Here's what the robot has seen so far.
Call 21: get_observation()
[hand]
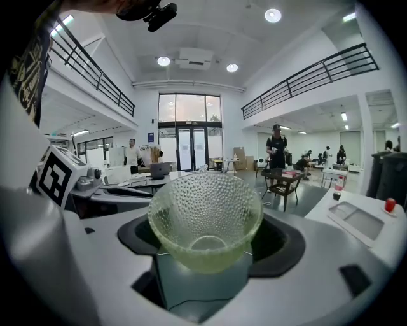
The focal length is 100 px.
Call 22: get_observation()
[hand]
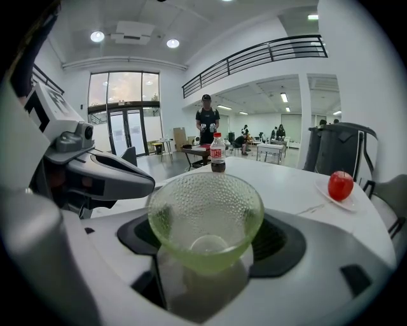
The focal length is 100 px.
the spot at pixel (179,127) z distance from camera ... 12.2 metres
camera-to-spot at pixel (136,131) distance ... 9.6 metres
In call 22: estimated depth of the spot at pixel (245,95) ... 7.9 metres
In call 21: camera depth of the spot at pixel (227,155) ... 12.9 metres
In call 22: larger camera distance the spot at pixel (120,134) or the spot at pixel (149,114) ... the spot at pixel (149,114)
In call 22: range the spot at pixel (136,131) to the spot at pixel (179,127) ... 5.5 metres
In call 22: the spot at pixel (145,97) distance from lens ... 9.1 metres
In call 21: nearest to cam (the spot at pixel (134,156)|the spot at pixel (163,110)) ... the spot at pixel (134,156)
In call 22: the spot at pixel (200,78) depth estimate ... 8.5 metres
